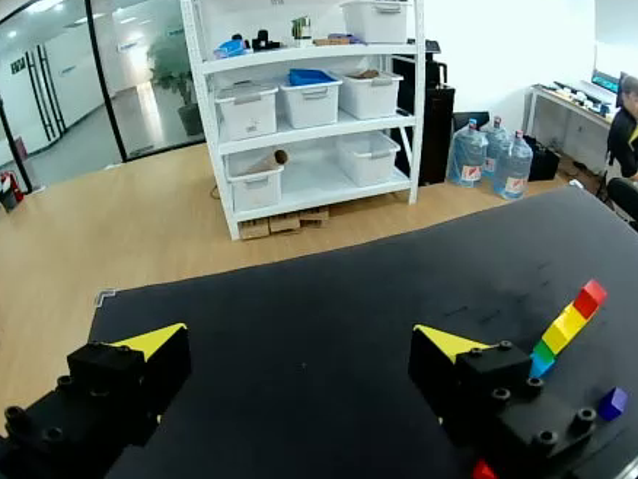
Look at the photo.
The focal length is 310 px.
- camera to the spot at pixel x=124, y=220 distance pls
[A] 3.53 metres [B] 6.77 metres [C] 1.85 metres [D] 0.96 metres
- C
- The spot at pixel x=143, y=176 or the spot at pixel x=394, y=22, which one's closer?
[A] the spot at pixel x=143, y=176 [B] the spot at pixel x=394, y=22
- B
- Quick one: depth of the spot at pixel x=187, y=121?
[A] 2.62 metres [B] 1.66 metres
- A
- What's the distance from my viewpoint to the spot at pixel x=93, y=191?
[A] 3.35 metres [B] 2.20 metres [C] 1.45 metres [D] 0.95 metres
- B
- Tell me the distance from the viewpoint to the spot at pixel x=147, y=181.
[A] 1.31 metres [B] 2.28 metres
- B
- Give me the range from the camera to the spot at pixel x=452, y=131.
[A] 2.81 metres [B] 4.27 metres [C] 6.48 metres [D] 1.85 metres
- D
